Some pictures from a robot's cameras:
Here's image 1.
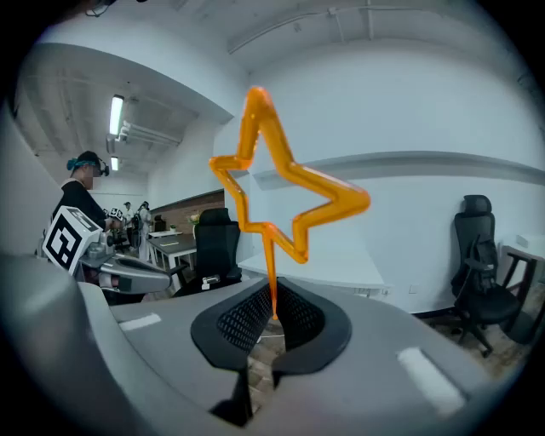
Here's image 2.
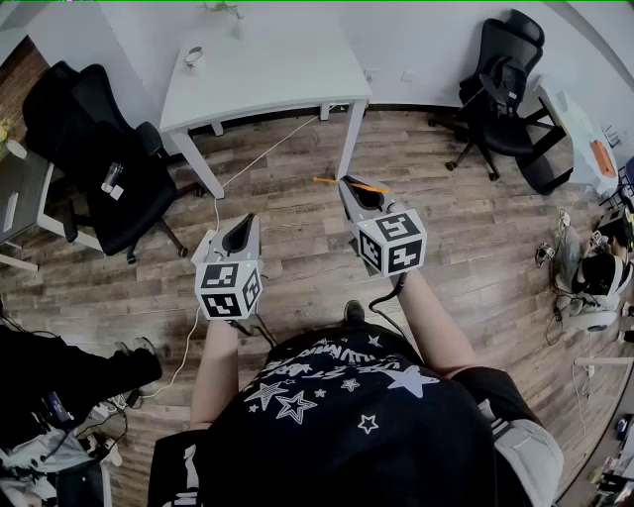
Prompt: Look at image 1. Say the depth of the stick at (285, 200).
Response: 124.5cm

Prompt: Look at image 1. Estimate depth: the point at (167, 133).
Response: 208.7cm

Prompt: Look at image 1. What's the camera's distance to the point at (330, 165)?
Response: 101.2cm

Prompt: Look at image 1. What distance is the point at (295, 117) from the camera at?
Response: 99.0cm

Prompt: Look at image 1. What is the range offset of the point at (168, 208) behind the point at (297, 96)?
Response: 207.7cm

